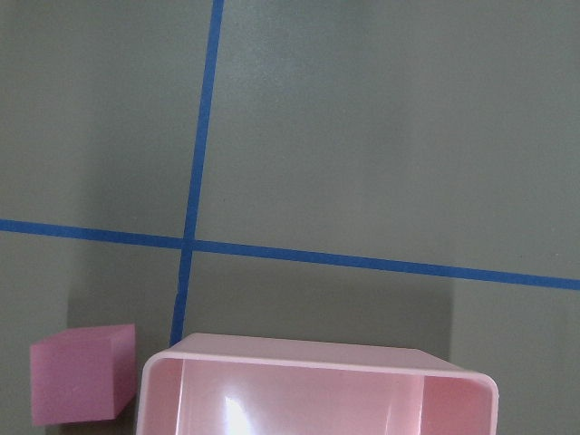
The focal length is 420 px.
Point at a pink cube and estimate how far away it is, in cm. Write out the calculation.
Position in the image: (83, 367)
Opposite edges: (31, 378), (135, 371)
Size in the image = sqrt((135 - 31)^2 + (378 - 371)^2) = 104 px
Physical size: about 8.0 cm
Depth = focal length * physical size / size in the image = 420 * 8.0 / 104 = 32.3 cm
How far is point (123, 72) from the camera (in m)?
0.387
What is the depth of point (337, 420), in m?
0.387
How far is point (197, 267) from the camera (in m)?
0.385
